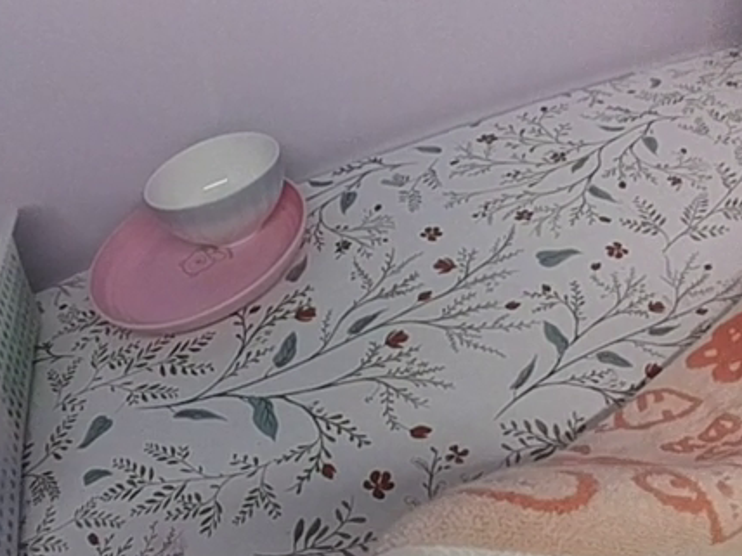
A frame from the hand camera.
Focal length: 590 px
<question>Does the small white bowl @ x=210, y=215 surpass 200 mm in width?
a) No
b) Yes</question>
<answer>a</answer>
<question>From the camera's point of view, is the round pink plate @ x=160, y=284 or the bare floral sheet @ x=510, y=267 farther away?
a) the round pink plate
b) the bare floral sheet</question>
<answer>a</answer>
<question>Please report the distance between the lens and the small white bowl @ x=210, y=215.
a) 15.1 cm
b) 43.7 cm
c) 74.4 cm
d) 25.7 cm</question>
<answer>b</answer>
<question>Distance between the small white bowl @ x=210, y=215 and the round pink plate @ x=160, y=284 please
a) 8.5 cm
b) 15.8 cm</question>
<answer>a</answer>
